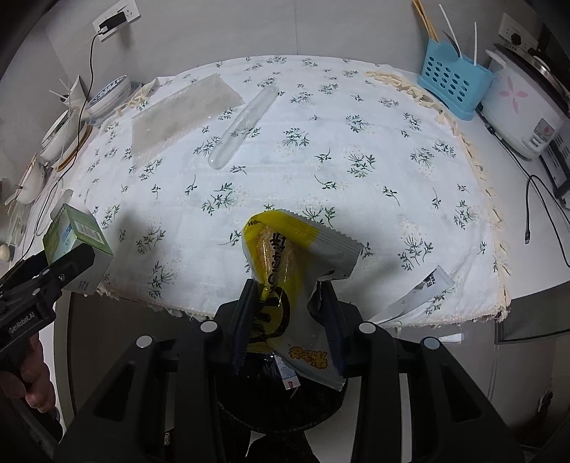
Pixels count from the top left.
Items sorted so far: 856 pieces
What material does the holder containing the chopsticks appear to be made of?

Plastic

how much deeper in the frame is the spot at <420, 291> than the surface at <304, 221>

Depth difference is 7.9cm.

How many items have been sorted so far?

856 pieces

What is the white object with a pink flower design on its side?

It looks like a rice cooker or a similar kitchen appliance.

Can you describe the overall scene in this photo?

A black gripper holds a crumpled yellow and clear wrapper near the edge of a table covered with a leafy-patterned white cloth. Other packaging lies on the table, with bowls to the left and a white kitchen appliance to the right. A second black gripper on the left holds a green and white box.

